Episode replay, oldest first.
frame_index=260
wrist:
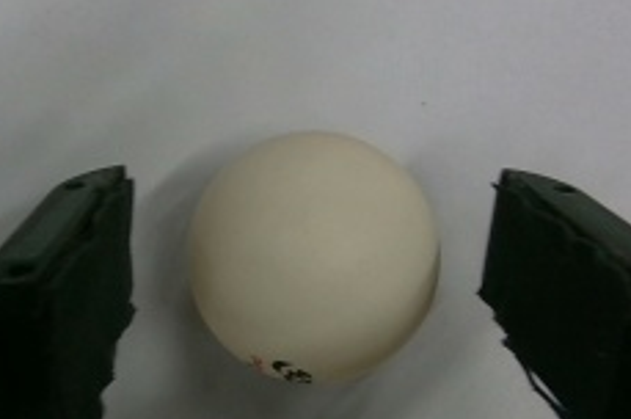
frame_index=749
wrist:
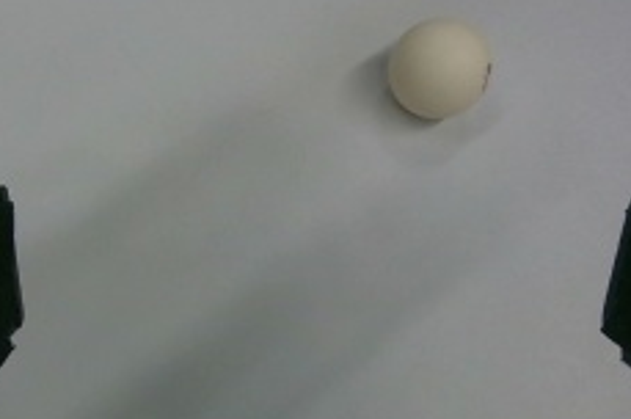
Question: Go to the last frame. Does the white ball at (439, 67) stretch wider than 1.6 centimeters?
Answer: Yes

